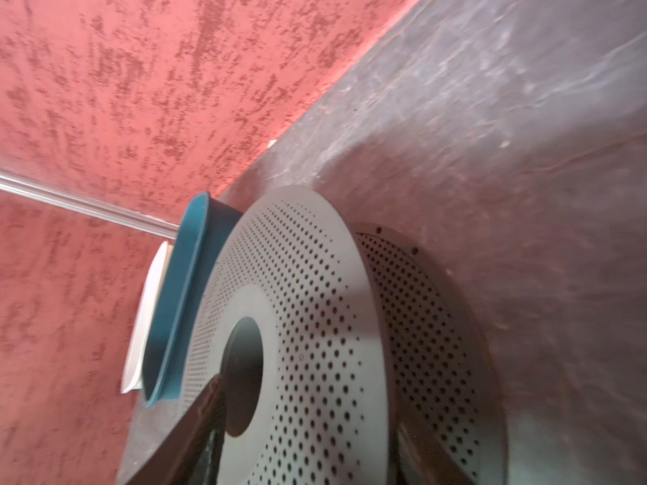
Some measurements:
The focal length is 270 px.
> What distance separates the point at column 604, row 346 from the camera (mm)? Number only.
99
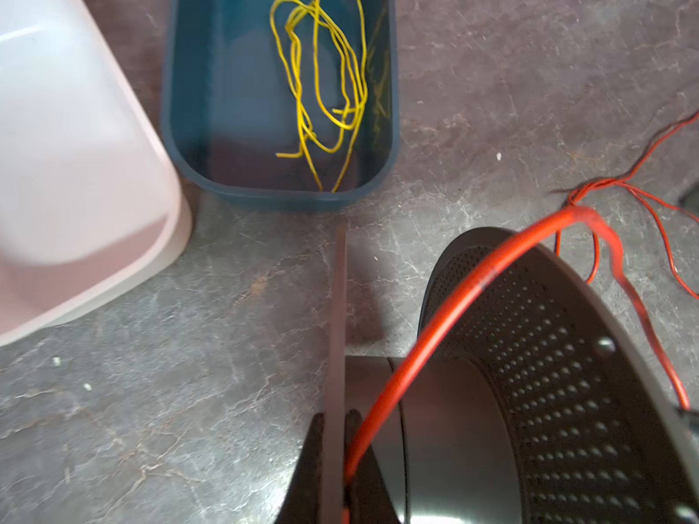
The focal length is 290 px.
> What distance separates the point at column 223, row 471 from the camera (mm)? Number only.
227
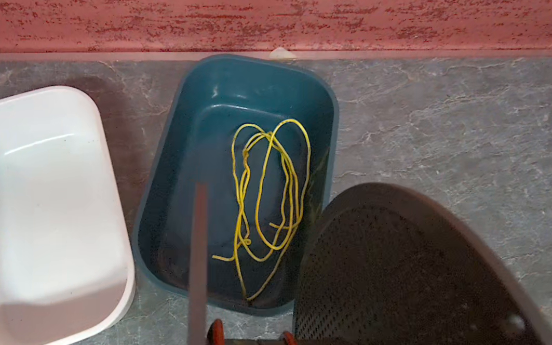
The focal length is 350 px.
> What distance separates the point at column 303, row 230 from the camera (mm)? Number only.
360
